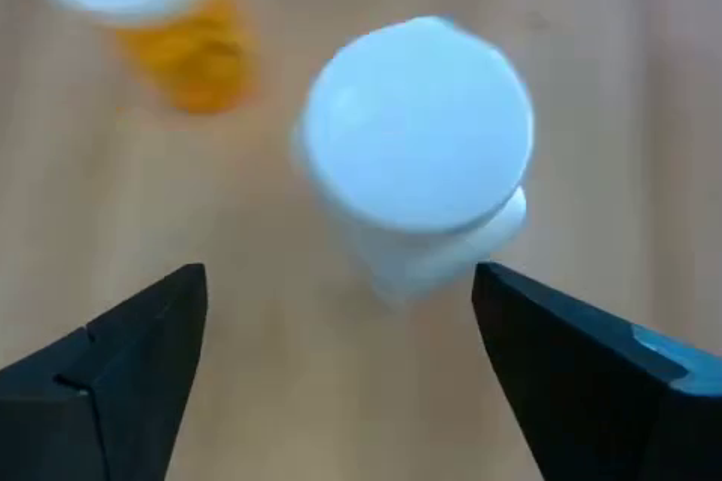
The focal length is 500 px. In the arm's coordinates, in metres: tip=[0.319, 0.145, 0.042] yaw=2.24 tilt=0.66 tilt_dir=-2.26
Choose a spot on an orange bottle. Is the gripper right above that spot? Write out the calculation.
Orange bottle: at (177, 30)
Where the gripper would land: (371, 315)
Error right in the image ≈ -0.048 m
Error up in the image ≈ 0.072 m
Image right, in the arm's axes = (cos(yaw), sin(yaw)) = (cos(2.24), sin(2.24)) = (-0.620, 0.784)
Image up, in the arm's axes = (-sin(yaw), cos(yaw)) = (-0.784, -0.620)
Move = error right · image right + error up · image up = -0.048 · (-0.620, 0.784) + 0.072 · (-0.784, -0.620) = (-0.027, -0.082) m
Goal = tip + move = (0.319, 0.145) + (-0.027, -0.082) = (0.292, 0.063) m
Length of the move = √((-0.027)² + (-0.082)²) = 0.086 m
Lined up (within 0.02 m)? 0.086 ≥ 0.02, so no
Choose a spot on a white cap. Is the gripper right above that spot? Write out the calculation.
White cap: at (421, 134)
Where the gripper would land: (371, 315)
Error right in the image ≈ 0.013 m
Error up in the image ≈ 0.026 m
Image right, in the arm's axes = (cos(yaw), sin(yaw)) = (cos(2.24), sin(2.24)) = (-0.620, 0.784)
Image up, in the arm's axes = (-sin(yaw), cos(yaw)) = (-0.784, -0.620)
Move = error right · image right + error up · image up = 0.013 · (-0.620, 0.784) + 0.026 · (-0.784, -0.620) = (-0.028, -0.006) m
Goal = tip + move = (0.319, 0.145) + (-0.028, -0.006) = (0.291, 0.139) m
Length of the move = √((-0.028)² + (-0.006)²) = 0.029 m
Lined up (within 0.02 m)? 0.029 ≥ 0.02, so no
